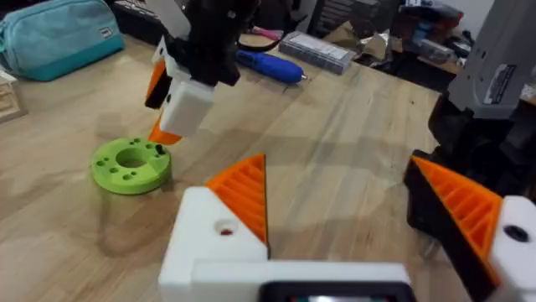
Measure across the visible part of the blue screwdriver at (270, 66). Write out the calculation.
Actual size ≈ 4.3 cm
Edges: (268, 75), (274, 56)
Apparent size = √((274 − 268)² + (75 − 56)²) = 20 px
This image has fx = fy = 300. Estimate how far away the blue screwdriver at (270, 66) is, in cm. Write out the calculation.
Distance from the camera = focal length × actual size / apparent size = 300 × 4.3 / 20 = 64.5 cm
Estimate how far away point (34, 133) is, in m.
0.392
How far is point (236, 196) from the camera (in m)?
0.166
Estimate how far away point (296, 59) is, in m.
0.818
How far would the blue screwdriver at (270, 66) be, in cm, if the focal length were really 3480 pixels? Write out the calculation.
Distance from the camera = focal length × actual size / apparent size = 3480 × 4.3 / 20 = 748.2 cm
